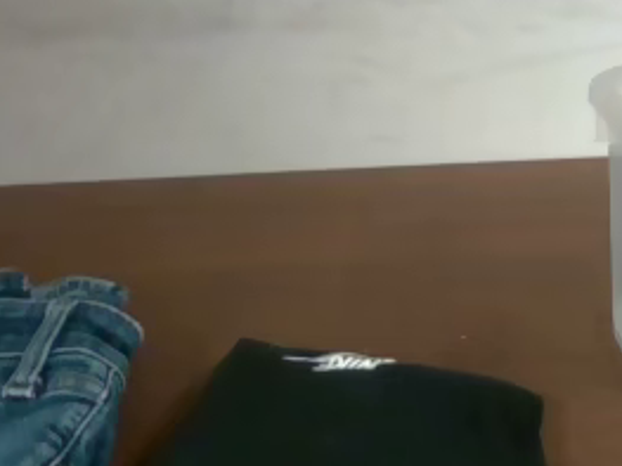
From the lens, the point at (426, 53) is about 60 cm away.
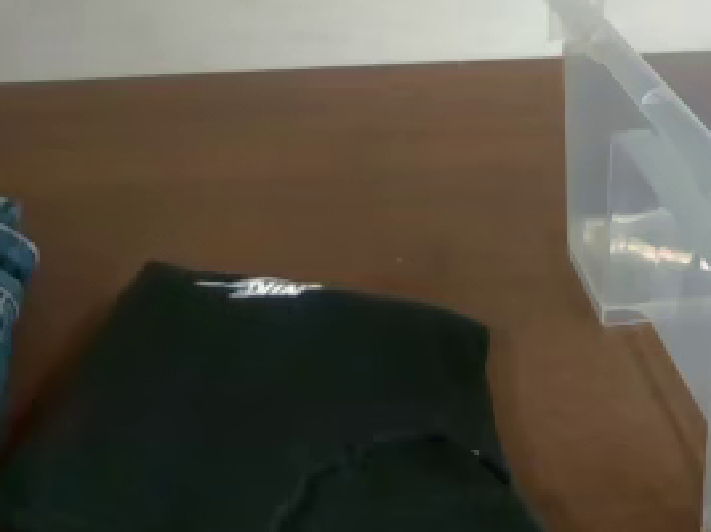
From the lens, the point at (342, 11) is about 61 cm away.
